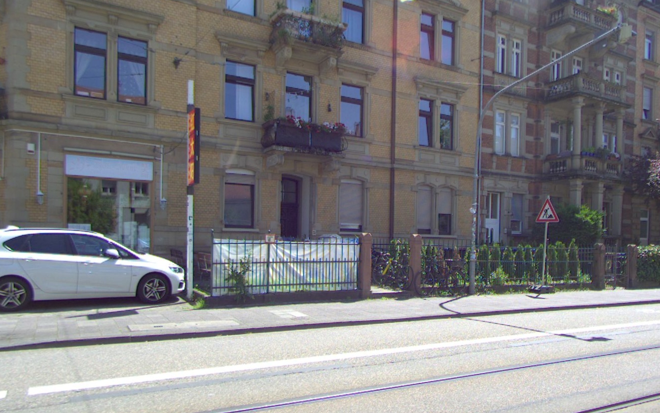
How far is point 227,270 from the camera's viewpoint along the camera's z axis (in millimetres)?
11185

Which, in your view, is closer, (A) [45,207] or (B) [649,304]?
(B) [649,304]

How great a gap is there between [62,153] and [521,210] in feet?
65.9

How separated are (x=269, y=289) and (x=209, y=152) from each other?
7.20 metres

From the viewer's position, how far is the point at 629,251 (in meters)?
18.5

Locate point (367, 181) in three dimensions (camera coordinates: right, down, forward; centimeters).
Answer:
(153, -98, 2011)

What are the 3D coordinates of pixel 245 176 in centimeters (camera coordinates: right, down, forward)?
(-304, -102, 1787)

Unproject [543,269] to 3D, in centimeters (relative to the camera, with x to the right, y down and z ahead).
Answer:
(724, 207, 1651)

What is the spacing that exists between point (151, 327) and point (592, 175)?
74.0ft

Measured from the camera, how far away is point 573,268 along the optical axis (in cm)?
1769

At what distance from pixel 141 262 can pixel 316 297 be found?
407cm

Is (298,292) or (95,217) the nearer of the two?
(298,292)

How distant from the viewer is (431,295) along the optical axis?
1273cm

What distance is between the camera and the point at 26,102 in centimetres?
1443

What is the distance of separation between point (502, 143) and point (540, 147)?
2439mm

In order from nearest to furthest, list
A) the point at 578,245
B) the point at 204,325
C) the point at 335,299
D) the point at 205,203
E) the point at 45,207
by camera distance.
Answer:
the point at 204,325
the point at 335,299
the point at 45,207
the point at 205,203
the point at 578,245

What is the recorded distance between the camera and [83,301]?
33.9 feet

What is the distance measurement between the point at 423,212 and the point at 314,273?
34.8 feet

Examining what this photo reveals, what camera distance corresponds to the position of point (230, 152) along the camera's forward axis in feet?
57.0

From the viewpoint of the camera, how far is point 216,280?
11062 millimetres

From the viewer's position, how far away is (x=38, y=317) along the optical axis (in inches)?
333

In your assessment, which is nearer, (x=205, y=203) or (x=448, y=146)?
(x=205, y=203)

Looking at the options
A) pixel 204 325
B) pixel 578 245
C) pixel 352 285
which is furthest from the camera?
pixel 578 245
